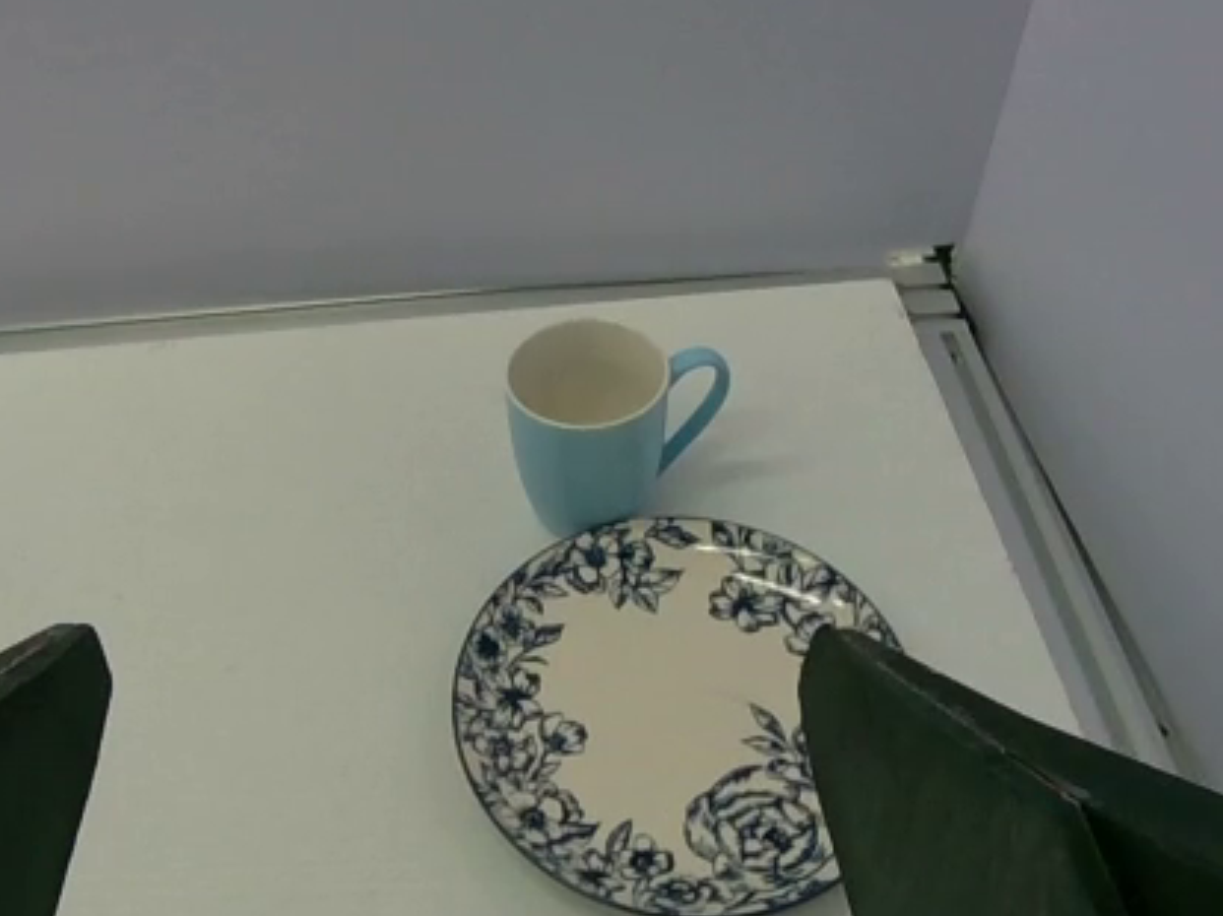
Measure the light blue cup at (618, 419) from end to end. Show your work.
Real size ≈ 10.0 cm
Edges: (618, 326), (618, 518)
Size in pixels = 518 - 326 = 192 px
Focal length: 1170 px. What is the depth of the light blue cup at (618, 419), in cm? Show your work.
Depth = focal length * real size / size in pixels = 1170 * 10.0 / 192 = 60.9 cm
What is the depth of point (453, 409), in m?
0.717
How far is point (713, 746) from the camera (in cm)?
54.7
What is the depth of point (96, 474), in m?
0.708
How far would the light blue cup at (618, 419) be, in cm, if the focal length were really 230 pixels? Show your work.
Depth = focal length * real size / size in pixels = 230 * 10.0 / 192 = 12.0 cm
